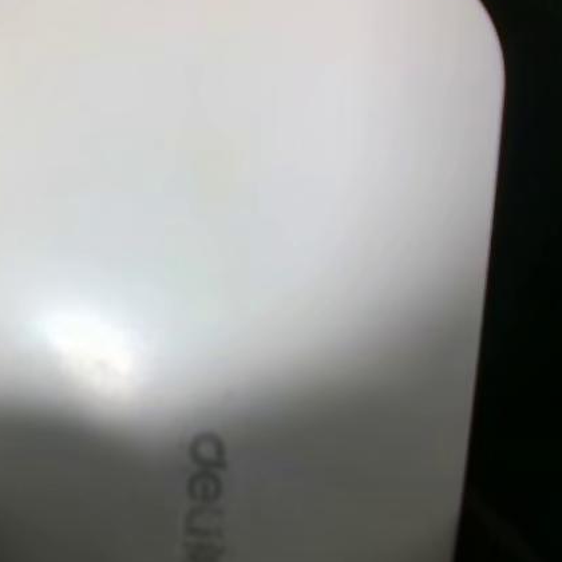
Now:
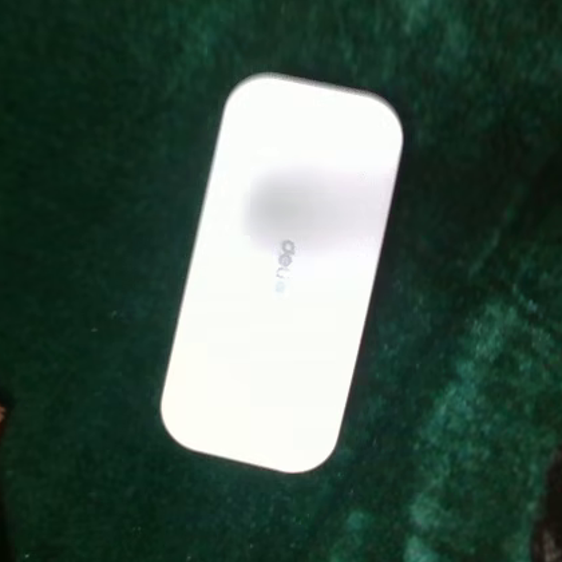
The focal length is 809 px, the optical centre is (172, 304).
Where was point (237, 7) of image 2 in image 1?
out of view
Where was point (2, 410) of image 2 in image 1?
out of view
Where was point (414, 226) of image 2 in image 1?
[553, 319]
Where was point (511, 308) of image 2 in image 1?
out of view
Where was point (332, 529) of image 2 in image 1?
out of view
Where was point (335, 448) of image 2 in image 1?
out of view
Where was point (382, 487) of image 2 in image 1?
out of view
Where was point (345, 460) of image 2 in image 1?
out of view
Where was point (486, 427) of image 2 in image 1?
out of view
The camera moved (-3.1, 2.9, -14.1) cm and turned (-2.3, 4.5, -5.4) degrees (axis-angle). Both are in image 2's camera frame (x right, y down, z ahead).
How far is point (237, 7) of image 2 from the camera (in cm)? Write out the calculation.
Match in image 1: out of view, so can't triangulate
Estimated depth ≈ 27.8 cm
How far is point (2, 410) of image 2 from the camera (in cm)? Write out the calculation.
Match in image 1: out of view, so can't triangulate
Estimated depth ≈ 29.4 cm
